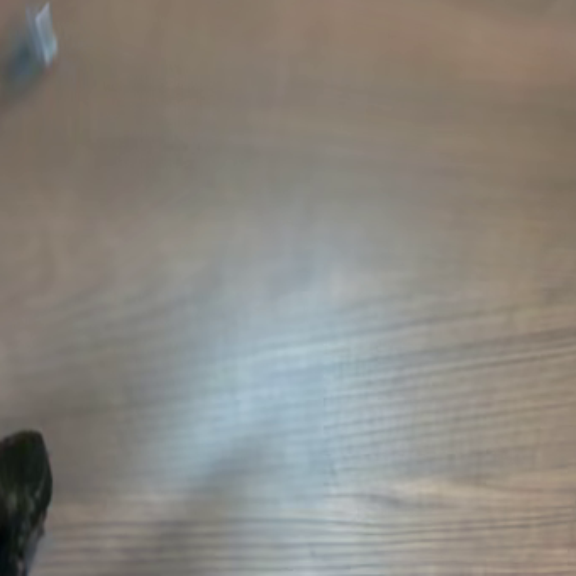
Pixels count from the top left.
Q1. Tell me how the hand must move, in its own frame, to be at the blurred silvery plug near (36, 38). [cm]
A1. left 18.6, then up 5.3, then forward 31.0

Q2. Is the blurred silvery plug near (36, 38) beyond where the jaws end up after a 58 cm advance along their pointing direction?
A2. No

